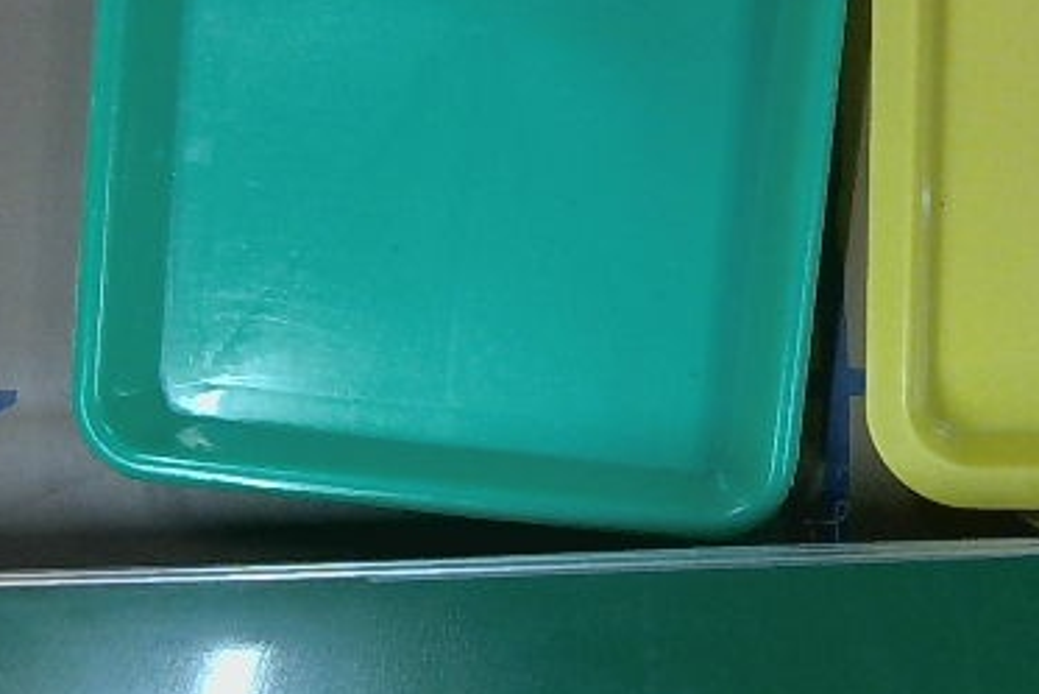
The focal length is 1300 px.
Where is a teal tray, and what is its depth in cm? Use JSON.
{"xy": [466, 62], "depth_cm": 45.8}
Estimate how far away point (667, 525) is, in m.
0.444
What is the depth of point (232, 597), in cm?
40.8
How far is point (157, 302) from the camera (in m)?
0.465
